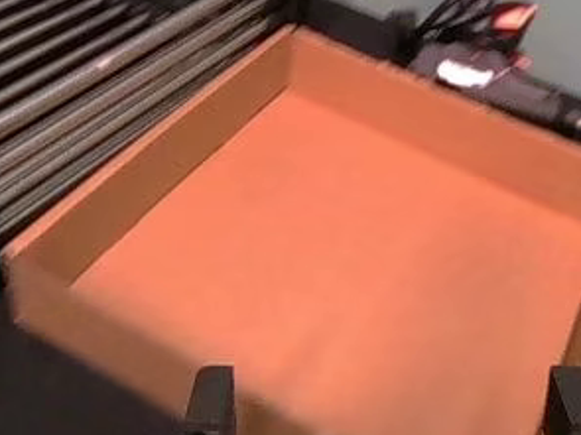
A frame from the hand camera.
I want to know how far pixel [30, 388] is from the camera. Answer in centimeters. -> 29
So how far away from us is pixel [203, 223] in this picture (centimeters)? -> 36
Now determine: pixel [215, 359] or pixel [30, 46], which is farther from the camera? -> pixel [30, 46]
I want to know how far pixel [257, 235] is from the camera. Answer in centimeters. -> 35
Which of pixel [306, 337] or pixel [365, 50] is the shorter distance from the camera? -> pixel [306, 337]
